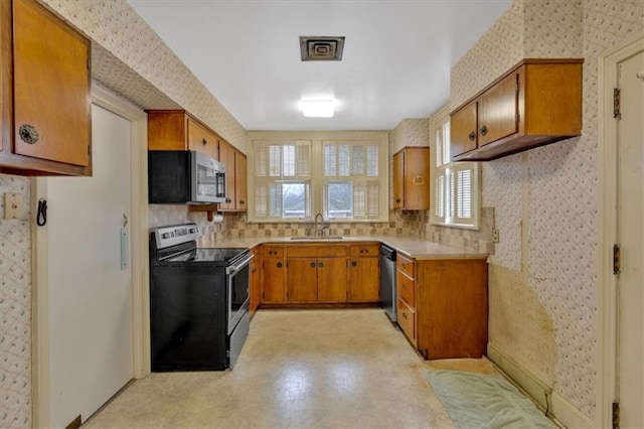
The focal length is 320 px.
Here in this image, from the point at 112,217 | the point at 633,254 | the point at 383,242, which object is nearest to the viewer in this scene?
the point at 633,254

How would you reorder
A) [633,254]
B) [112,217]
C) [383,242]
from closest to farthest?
[633,254], [112,217], [383,242]

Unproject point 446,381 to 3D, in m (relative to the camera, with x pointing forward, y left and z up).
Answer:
(2.37, -0.92, -1.23)

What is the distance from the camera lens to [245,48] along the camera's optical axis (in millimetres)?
2352

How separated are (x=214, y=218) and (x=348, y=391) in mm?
2489

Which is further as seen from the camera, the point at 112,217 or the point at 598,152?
the point at 112,217

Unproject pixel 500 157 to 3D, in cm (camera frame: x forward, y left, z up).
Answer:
(253, -141, 45)

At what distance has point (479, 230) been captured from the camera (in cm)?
290

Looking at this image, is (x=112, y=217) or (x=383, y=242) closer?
(x=112, y=217)

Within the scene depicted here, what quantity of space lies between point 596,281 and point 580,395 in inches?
26.2

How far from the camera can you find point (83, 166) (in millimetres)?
1421

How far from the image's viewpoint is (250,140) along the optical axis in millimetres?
4844

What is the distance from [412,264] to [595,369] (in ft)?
4.52

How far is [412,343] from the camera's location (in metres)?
2.97

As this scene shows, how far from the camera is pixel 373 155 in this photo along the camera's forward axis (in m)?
4.89

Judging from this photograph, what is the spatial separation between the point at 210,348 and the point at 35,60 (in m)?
2.15

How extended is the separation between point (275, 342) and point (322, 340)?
47cm

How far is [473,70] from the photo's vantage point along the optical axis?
234 cm

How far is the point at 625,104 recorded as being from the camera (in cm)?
154

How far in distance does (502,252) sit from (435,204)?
4.90 feet

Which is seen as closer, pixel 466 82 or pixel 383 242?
pixel 466 82

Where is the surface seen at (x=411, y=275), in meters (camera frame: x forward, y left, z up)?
(2.89, -0.80, -0.55)

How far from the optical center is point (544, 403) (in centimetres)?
203
